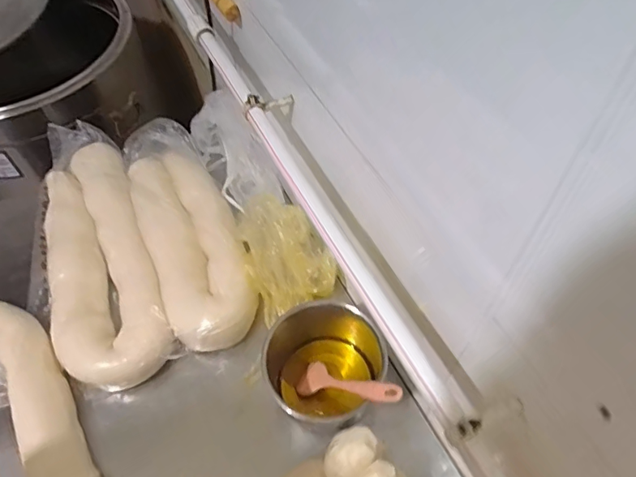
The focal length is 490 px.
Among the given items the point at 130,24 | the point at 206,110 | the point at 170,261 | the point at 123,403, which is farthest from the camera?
the point at 130,24

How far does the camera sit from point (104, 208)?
728mm

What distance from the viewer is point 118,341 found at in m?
0.62

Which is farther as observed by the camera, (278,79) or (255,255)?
(278,79)

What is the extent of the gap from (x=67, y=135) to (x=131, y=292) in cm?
34.7

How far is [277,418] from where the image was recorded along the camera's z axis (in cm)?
62.7

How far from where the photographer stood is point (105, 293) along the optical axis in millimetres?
666

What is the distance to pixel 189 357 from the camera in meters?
0.65

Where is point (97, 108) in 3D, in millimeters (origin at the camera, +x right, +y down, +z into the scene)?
(-438, -259, 974)

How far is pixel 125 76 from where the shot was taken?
1.00 metres

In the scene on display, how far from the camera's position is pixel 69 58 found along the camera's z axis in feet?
3.25

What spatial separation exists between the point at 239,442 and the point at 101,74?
0.72 m

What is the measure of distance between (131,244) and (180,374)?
20.1cm

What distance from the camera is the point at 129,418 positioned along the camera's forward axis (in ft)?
2.04

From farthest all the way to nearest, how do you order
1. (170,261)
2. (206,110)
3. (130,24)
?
(130,24)
(206,110)
(170,261)

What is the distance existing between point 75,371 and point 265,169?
1.191ft

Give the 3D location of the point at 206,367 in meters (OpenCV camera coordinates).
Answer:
(-0.148, 0.172, 0.649)

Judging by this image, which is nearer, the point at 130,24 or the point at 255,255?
the point at 255,255

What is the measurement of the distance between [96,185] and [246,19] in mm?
334

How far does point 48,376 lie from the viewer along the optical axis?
0.59m

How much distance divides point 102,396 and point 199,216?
0.27 meters

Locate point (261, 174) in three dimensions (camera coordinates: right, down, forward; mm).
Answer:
(-83, -95, 719)

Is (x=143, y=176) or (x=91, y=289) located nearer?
(x=91, y=289)
